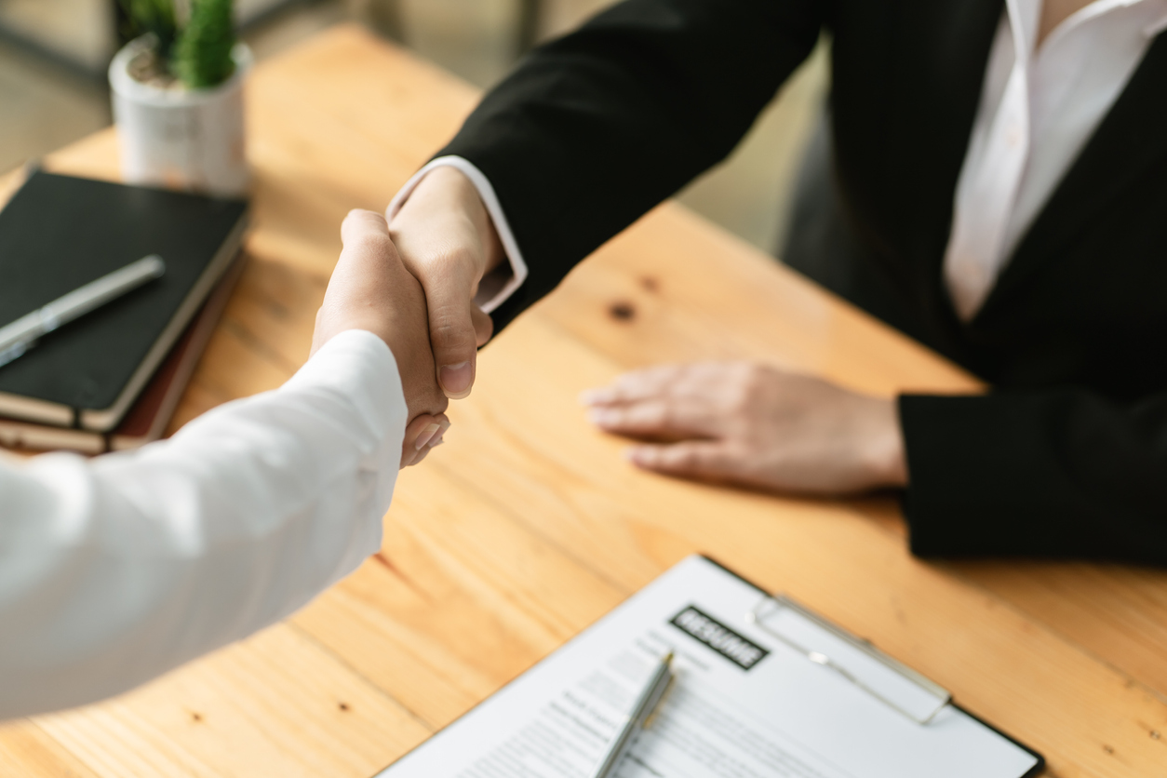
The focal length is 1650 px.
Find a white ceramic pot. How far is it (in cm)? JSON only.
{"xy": [181, 128], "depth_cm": 98.4}
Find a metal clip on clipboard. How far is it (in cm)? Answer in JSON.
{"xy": [851, 658], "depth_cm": 79.5}
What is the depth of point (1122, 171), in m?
0.920
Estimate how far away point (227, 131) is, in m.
1.002
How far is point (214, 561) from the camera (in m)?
0.599
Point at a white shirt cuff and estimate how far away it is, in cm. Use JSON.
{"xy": [496, 217], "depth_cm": 82.8}
